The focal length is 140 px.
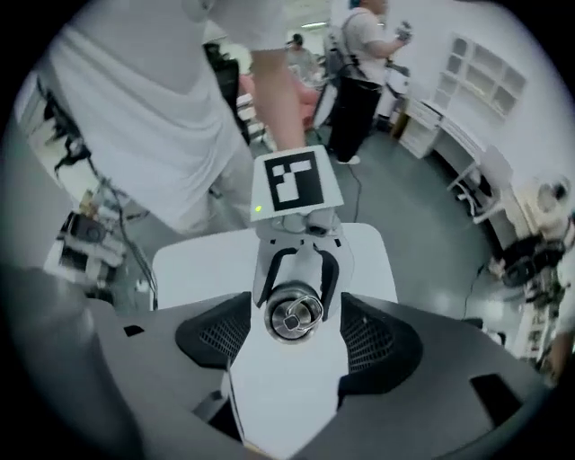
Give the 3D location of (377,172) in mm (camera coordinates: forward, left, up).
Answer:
(1338, -955, 643)

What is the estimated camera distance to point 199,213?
348 millimetres

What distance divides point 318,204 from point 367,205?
50.08 inches

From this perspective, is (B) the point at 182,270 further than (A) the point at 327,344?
Yes

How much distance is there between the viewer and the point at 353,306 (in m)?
0.069

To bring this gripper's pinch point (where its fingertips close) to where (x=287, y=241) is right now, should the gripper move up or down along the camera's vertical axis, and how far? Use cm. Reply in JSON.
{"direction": "up", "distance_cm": 3.9}

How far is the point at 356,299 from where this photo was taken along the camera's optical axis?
7.4cm

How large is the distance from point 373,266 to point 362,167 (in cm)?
150.1

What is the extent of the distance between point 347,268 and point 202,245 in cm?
31.5

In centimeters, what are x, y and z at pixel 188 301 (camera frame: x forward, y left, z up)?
(24.4, 24.4, -16.7)

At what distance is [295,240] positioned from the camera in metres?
0.152

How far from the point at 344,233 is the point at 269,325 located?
229 millimetres

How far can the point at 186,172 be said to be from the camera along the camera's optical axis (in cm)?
24.8

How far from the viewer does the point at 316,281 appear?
0.822ft

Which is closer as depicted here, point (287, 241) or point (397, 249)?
point (287, 241)

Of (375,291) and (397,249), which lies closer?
(375,291)

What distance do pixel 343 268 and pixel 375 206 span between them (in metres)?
1.287

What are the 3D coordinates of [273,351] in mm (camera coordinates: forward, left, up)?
(205, 39, -234)

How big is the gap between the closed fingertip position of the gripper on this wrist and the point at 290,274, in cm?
15.6

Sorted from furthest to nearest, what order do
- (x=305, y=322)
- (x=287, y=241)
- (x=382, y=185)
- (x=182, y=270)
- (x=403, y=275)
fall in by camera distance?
(x=382, y=185) > (x=403, y=275) > (x=182, y=270) > (x=287, y=241) > (x=305, y=322)

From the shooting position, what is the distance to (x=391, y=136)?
1.665 meters

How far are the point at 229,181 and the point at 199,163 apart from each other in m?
0.166

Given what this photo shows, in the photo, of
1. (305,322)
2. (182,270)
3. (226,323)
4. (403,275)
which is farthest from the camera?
(403,275)

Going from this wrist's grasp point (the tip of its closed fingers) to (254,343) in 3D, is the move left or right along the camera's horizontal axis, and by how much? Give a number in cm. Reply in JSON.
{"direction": "left", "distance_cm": 6.9}

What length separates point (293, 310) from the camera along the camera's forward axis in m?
0.111

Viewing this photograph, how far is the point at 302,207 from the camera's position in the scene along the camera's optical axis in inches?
4.95

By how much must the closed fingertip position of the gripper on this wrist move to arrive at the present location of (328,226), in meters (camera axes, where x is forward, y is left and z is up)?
(0.019, -0.040, 0.055)
